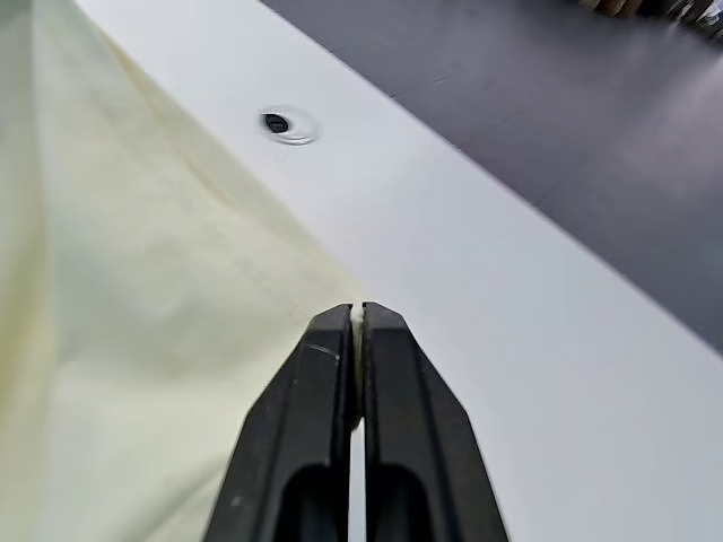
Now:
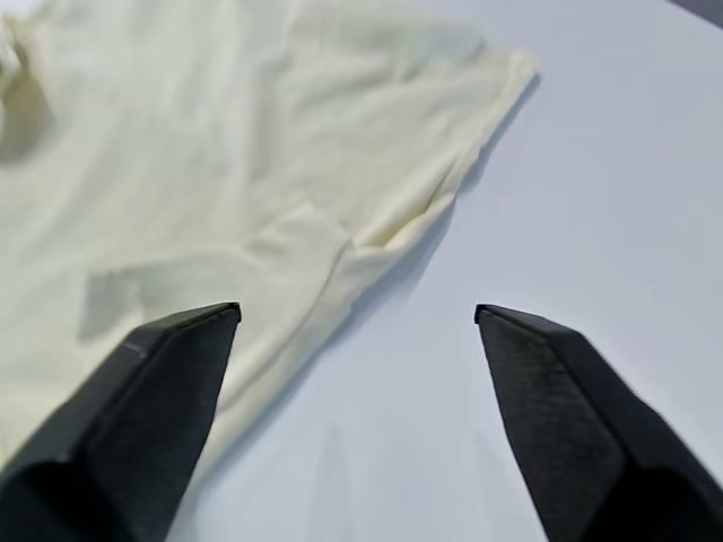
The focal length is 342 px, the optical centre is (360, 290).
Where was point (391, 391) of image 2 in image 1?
out of view
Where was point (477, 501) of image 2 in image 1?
out of view
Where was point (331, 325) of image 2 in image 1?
out of view
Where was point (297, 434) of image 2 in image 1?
out of view
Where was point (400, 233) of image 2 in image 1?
out of view
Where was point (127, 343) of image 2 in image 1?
on the gripper
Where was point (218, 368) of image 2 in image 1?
on the gripper
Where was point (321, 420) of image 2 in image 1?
out of view
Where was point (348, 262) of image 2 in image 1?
out of view
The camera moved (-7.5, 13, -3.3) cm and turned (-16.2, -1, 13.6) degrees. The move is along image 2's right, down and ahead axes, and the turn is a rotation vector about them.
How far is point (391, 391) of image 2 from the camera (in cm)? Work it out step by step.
In image 1: out of view, so can't triangulate
Depth ~ 16.3 cm
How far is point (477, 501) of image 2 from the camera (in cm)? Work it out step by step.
In image 1: out of view, so can't triangulate
Depth ~ 15.0 cm
